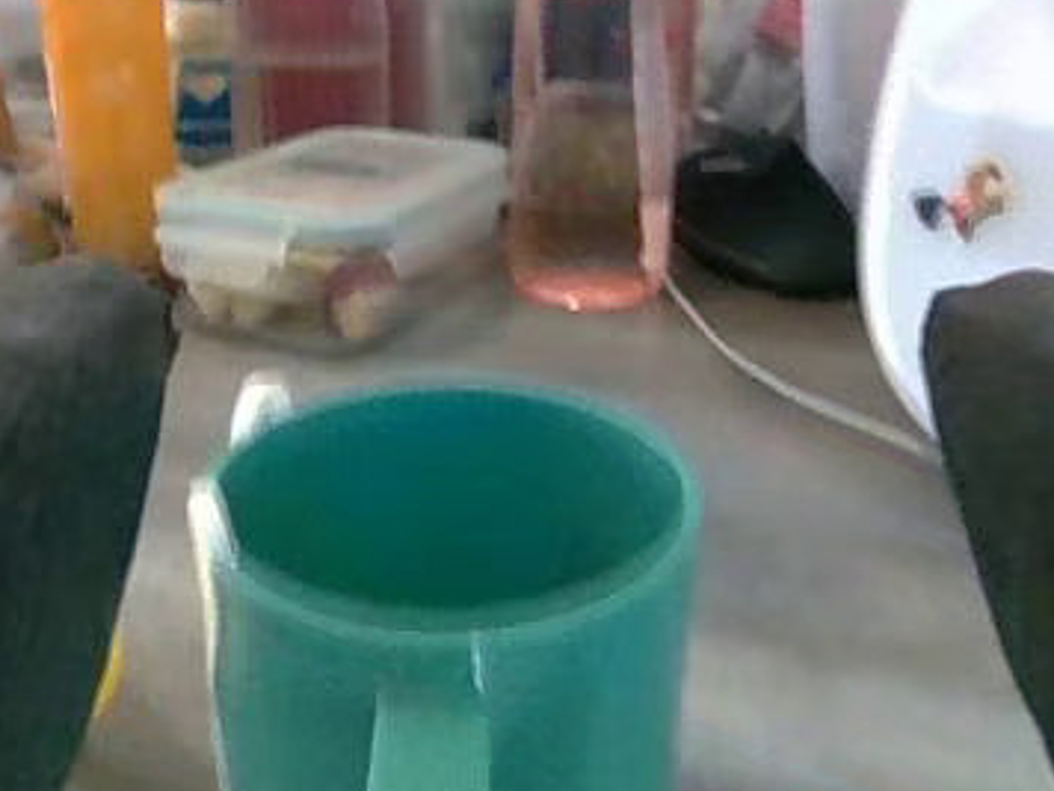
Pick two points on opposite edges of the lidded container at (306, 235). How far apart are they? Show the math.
Real size ≈ 14.4 cm
Endpoints: (158, 235), (489, 235)
Size in pixels = 489 - 158 = 331 px
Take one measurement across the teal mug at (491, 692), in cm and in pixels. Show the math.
Real size ≈ 7.4 cm
Endpoints: (207, 666), (679, 710)
Size in pixels = √((679 - 207)² + (710 - 666)²) = 474 px
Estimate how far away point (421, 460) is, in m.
0.230
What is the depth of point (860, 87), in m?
0.559
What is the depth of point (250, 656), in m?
0.172
